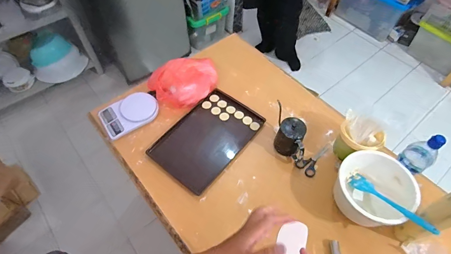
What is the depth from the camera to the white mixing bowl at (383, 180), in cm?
79.0
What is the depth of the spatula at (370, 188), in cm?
74.8
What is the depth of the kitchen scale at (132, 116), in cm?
98.3
